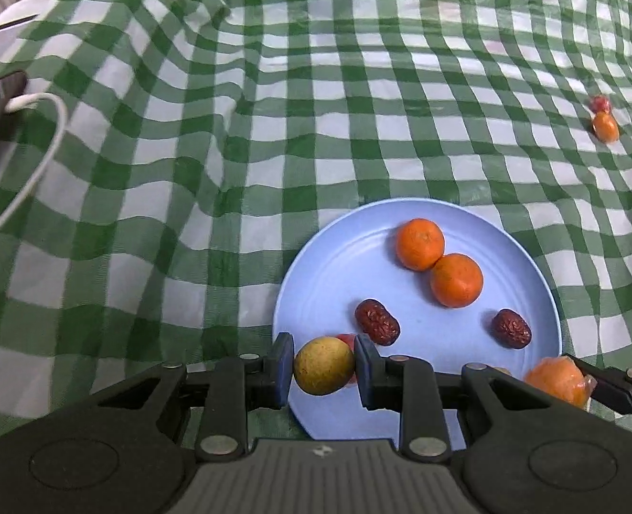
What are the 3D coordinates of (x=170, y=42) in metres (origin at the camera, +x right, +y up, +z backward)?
(-0.153, 0.223, -0.298)

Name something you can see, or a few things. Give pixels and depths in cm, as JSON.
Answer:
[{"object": "yellow-green fruit", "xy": [324, 365], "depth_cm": 12.7}]

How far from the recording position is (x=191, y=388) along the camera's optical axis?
0.297ft

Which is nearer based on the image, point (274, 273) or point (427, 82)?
point (274, 273)

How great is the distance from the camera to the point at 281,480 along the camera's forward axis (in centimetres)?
5.1

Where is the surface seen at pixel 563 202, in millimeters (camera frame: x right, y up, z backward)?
(233, 51, -272)

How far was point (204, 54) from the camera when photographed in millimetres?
344

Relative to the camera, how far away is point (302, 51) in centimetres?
38.8

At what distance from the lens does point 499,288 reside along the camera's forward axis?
0.790ft

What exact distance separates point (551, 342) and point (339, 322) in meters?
0.154

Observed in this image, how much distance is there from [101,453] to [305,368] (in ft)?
0.285

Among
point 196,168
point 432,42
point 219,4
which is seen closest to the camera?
point 196,168

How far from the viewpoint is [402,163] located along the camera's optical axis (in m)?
0.303

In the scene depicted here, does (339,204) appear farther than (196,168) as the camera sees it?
Yes

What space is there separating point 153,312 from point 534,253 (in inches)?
11.36

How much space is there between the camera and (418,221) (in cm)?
24.5

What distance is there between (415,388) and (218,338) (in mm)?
176

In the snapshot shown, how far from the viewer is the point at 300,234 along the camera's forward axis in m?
0.271
